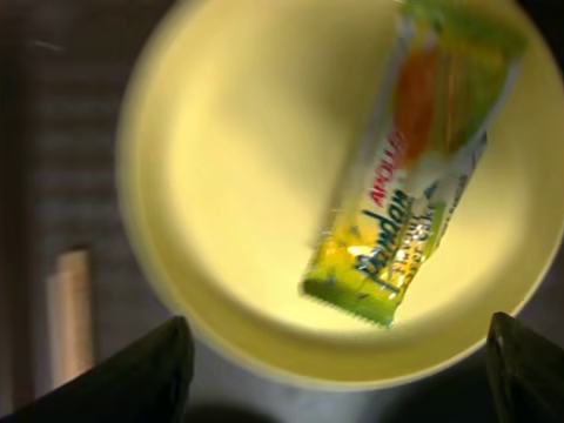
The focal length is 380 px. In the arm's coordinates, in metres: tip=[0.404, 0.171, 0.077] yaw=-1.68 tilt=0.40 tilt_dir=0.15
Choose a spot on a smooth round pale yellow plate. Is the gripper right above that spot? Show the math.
Smooth round pale yellow plate: at (248, 105)
Where the gripper would land: (350, 283)
Offset right in the image ≈ -0.045 m
Offset up in the image ≈ 0.076 m
Image right, in the arm's axes = (cos(yaw), sin(yaw)) = (cos(-1.68), sin(-1.68)) = (-0.109, -0.994)
Image up, in the arm's axes = (-sin(yaw), cos(yaw)) = (0.994, -0.109)
Move = offset right · image right + offset up · image up = -0.045 · (-0.109, -0.994) + 0.076 · (0.994, -0.109) = (0.080, 0.036) m
New position = tip + move = (0.404, 0.171) + (0.080, 0.036) = (0.484, 0.207) m
Length of the move = √(0.080² + 0.036²) = 0.088 m
Lined up (within 0.02 m)? 0.088 ≥ 0.02, so no
